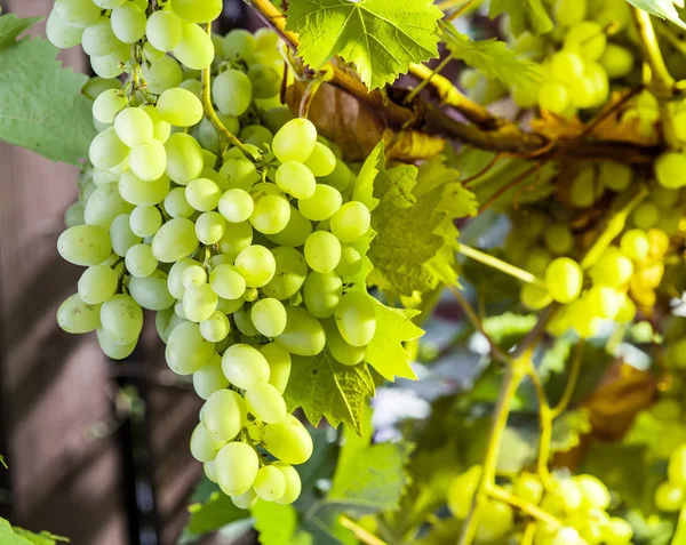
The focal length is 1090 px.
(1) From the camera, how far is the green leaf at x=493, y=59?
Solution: roughly 54 centimetres
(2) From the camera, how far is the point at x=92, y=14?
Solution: roughly 44 centimetres
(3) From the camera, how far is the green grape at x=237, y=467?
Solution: roughly 43 centimetres
